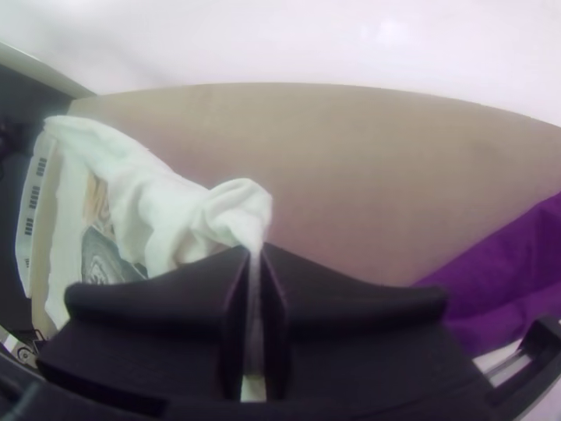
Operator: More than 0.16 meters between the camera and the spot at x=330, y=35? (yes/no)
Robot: Yes
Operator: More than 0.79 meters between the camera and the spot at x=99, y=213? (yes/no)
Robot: No
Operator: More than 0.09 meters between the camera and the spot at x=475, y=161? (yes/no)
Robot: Yes
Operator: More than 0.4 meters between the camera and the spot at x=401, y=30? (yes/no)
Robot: No
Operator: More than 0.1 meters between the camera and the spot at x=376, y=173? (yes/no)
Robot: Yes
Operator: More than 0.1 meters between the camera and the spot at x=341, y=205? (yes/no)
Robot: Yes
